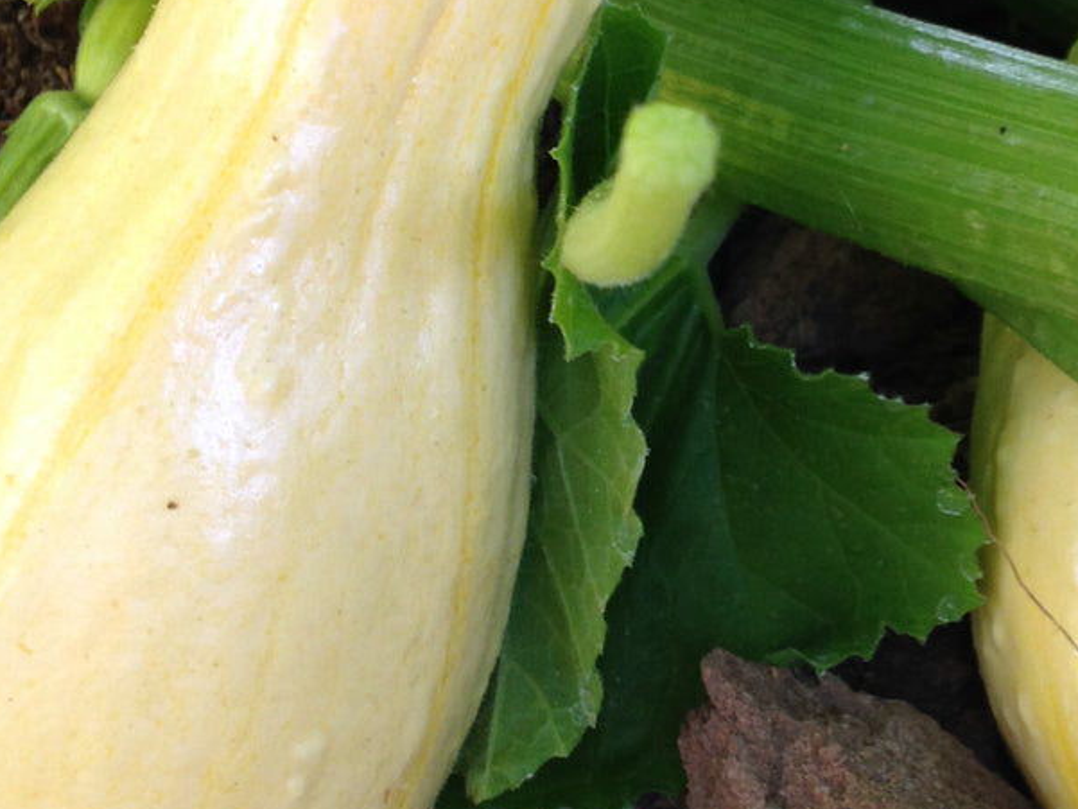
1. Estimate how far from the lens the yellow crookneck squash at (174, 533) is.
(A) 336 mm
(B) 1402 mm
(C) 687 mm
A
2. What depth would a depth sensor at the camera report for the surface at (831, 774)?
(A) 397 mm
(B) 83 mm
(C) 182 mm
A
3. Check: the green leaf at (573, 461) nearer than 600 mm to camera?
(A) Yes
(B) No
A
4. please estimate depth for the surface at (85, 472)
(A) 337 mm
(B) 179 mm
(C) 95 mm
A
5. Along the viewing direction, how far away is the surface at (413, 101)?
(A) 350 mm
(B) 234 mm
A
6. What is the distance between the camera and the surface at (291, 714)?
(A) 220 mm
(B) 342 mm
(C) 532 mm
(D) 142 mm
B
